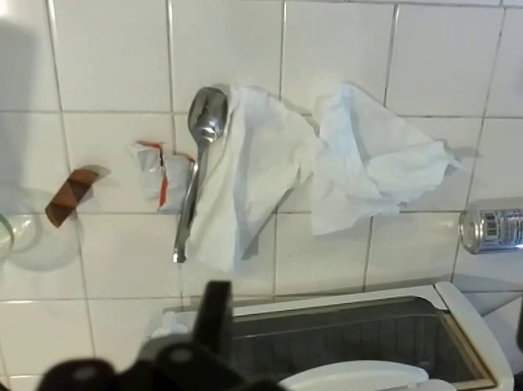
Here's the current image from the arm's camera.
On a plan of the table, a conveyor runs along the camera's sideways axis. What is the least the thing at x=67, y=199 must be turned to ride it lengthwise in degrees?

51 degrees

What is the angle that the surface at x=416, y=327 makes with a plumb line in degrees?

59 degrees

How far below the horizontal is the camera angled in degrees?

69 degrees

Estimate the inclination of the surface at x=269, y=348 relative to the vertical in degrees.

45 degrees

